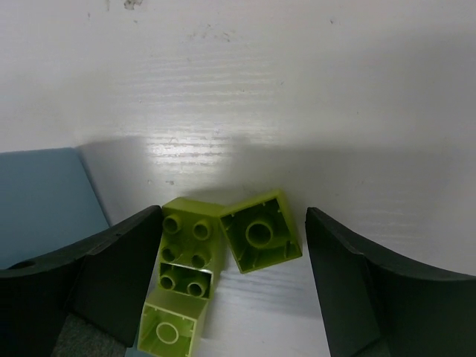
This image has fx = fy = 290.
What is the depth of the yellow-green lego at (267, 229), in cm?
13.6
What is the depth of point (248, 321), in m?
0.171
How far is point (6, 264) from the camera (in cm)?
11.4
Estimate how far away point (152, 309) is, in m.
0.159
